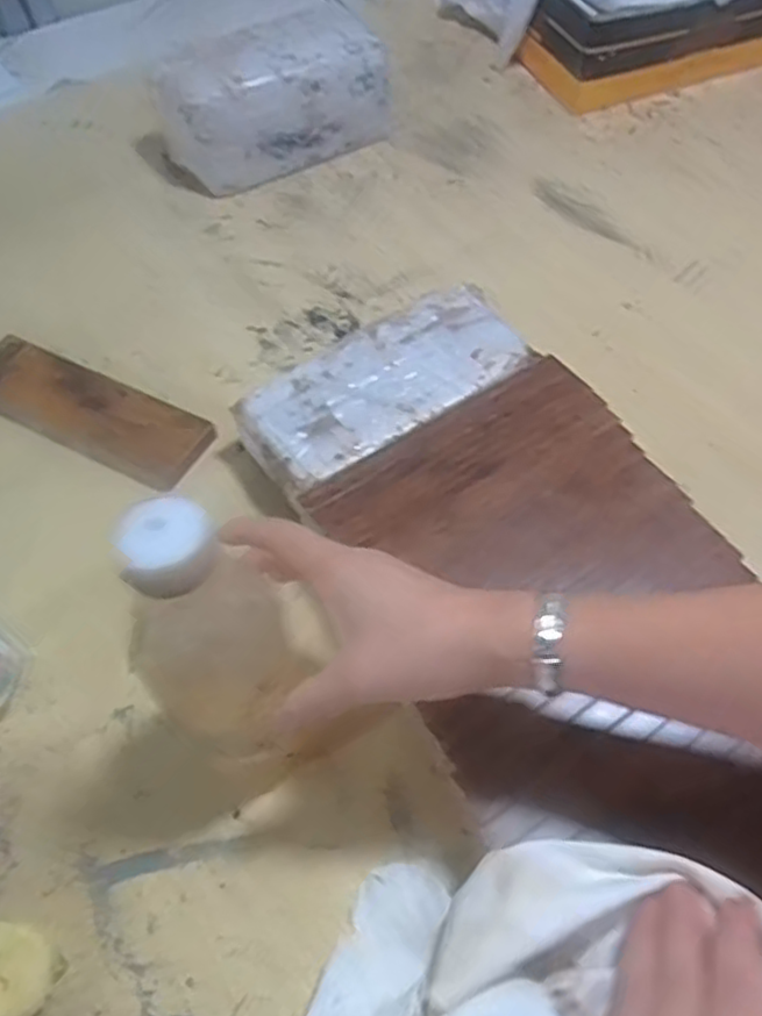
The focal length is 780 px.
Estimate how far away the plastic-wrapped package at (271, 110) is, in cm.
77.4
